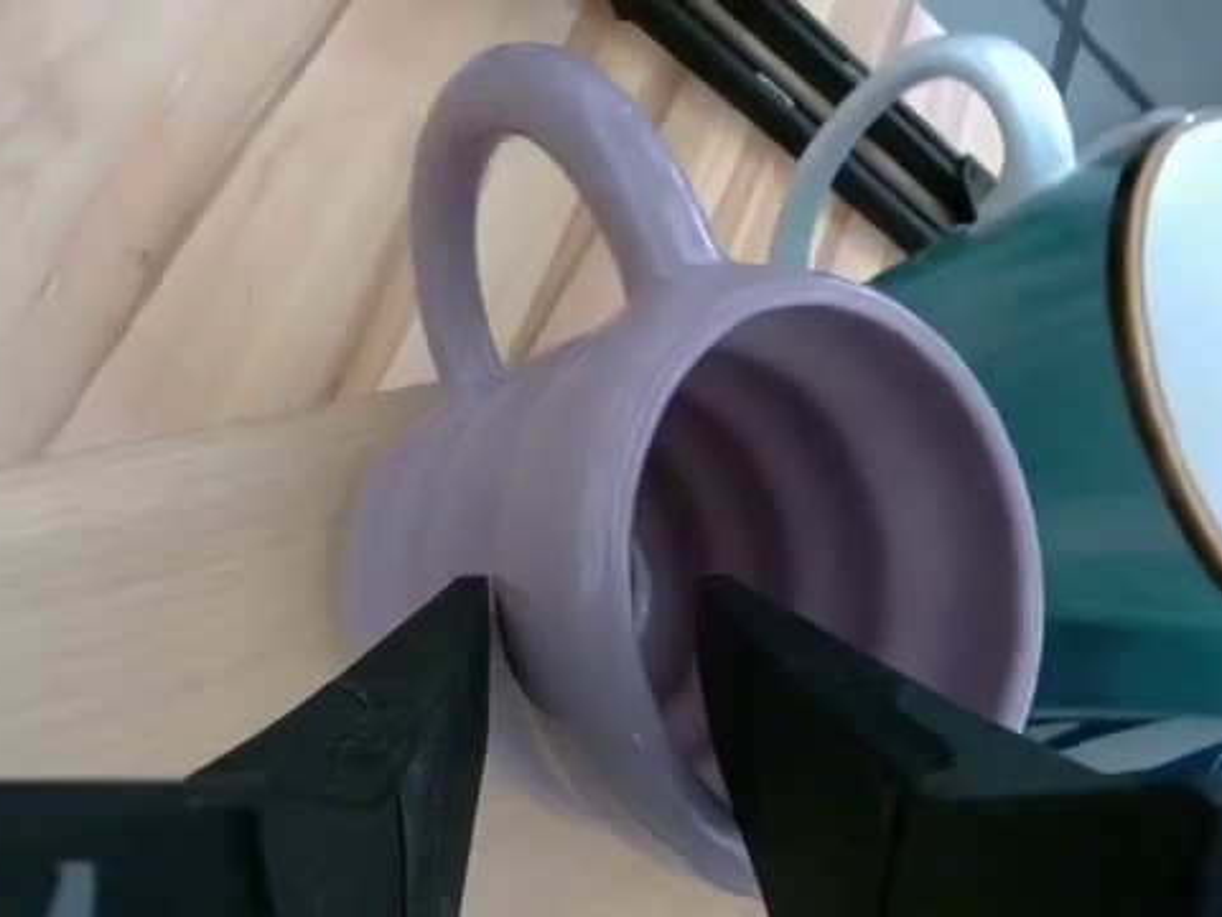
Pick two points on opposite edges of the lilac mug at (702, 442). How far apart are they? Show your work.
True span ≈ 6.6 cm
Endpoints: (516, 682), (831, 278)
Span in the image = √((831 - 516)² + (682 - 278)²) = 512 px
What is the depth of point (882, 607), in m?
0.14
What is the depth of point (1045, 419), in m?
0.14
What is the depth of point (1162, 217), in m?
0.13
